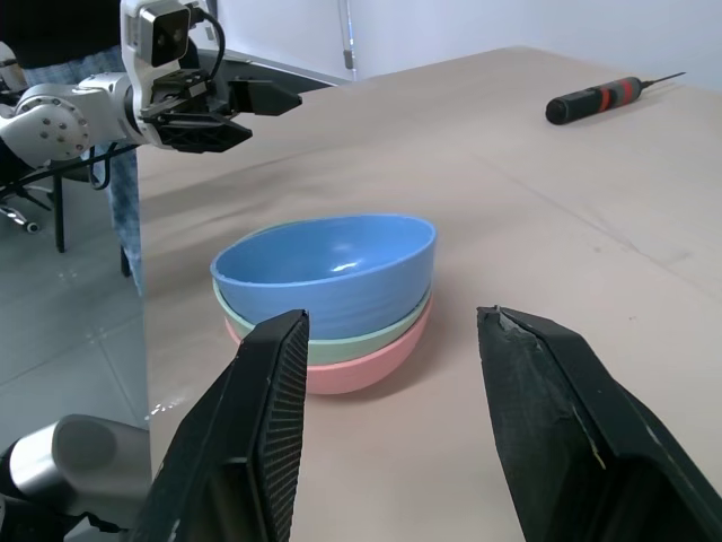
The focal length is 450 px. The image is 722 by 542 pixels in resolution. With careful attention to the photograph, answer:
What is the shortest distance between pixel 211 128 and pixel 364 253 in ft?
0.560

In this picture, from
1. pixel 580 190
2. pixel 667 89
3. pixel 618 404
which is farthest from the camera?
pixel 667 89

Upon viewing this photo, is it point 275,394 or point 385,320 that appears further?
point 385,320

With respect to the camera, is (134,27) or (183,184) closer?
(134,27)

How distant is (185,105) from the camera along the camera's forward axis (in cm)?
37.3

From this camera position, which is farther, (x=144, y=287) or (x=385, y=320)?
(x=144, y=287)

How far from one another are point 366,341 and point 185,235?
0.981ft

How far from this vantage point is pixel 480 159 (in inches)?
20.48

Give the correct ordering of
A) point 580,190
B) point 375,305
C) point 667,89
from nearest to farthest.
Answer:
point 375,305, point 580,190, point 667,89

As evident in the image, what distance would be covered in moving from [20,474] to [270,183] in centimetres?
36.2

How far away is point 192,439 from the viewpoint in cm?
6.1

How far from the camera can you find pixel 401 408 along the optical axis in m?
0.264

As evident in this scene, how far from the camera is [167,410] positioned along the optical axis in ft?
0.943

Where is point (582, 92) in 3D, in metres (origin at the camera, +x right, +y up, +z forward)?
(0.291, 0.227, 0.562)

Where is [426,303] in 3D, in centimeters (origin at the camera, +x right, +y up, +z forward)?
(4.2, -1.9, 26.1)

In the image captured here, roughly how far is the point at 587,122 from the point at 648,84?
0.385 feet

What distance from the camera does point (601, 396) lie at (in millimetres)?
62

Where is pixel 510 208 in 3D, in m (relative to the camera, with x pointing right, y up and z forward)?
(0.151, 0.060, 0.431)

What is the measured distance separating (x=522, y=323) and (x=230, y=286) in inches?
7.23

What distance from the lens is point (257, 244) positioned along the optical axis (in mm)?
305

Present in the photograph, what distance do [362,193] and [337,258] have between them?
0.179m

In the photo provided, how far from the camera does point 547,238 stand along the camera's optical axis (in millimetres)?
388

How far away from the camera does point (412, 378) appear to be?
0.279 metres
